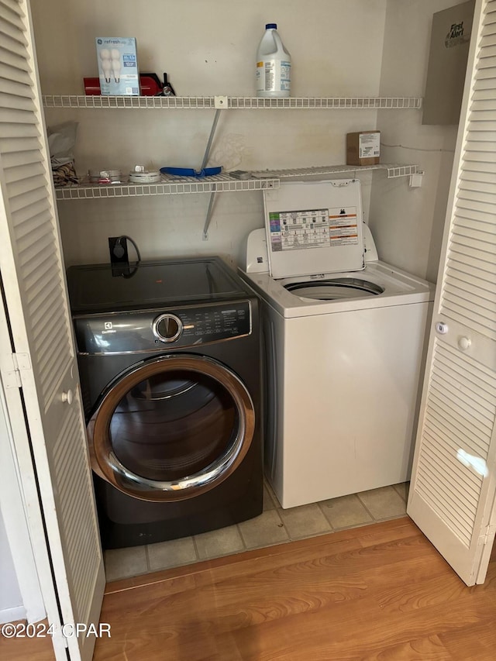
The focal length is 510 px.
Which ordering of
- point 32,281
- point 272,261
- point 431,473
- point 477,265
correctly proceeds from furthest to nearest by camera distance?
point 272,261 > point 431,473 > point 477,265 > point 32,281

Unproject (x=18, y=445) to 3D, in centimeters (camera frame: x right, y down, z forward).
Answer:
(-51, 25, 112)

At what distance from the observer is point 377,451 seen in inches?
82.3

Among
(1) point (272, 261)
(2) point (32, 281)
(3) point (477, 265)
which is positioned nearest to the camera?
(2) point (32, 281)

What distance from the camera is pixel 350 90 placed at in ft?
7.41

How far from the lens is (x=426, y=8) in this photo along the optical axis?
1.95 meters

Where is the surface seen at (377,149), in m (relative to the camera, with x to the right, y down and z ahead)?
(0.56, -0.79, 2.21)

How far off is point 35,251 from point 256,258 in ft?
3.92

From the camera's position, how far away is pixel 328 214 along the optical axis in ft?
7.45

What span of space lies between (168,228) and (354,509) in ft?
4.68

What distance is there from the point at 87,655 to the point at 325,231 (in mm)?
1788

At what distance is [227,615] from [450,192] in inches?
60.0

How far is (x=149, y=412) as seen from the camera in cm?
179

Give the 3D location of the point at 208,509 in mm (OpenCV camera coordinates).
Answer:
(-150, 674, 1908)

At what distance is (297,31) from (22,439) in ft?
6.31

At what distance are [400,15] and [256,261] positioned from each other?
117 centimetres

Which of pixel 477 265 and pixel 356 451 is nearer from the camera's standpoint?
pixel 477 265

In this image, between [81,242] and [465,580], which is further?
[81,242]

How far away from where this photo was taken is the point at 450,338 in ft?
5.41

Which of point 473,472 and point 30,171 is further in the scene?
point 473,472

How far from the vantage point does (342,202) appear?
2.28m

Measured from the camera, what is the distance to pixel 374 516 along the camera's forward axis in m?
2.05

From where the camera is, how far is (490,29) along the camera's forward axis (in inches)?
53.4
